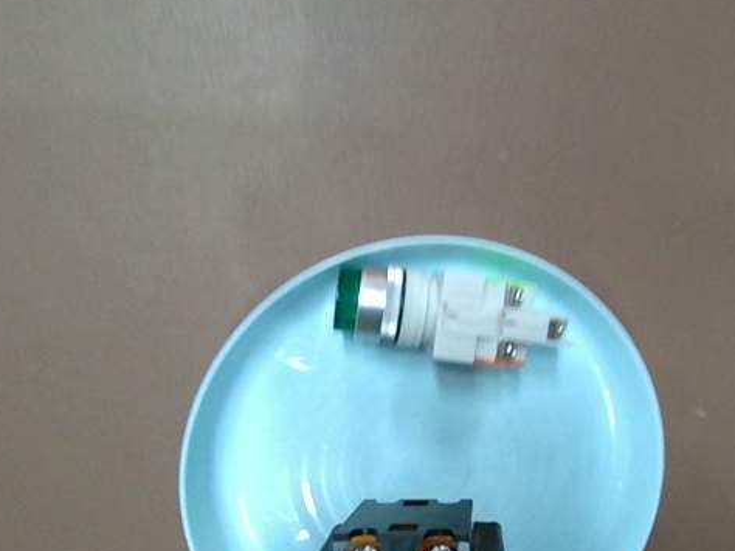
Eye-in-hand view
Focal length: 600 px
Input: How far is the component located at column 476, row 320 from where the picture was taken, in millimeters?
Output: 204 mm.
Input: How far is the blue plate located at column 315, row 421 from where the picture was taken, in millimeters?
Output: 233 mm.
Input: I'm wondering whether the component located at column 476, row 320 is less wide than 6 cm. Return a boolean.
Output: True
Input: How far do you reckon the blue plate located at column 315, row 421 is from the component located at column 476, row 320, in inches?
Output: 3.1 in.
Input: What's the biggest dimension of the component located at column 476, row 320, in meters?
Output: 0.080 m.
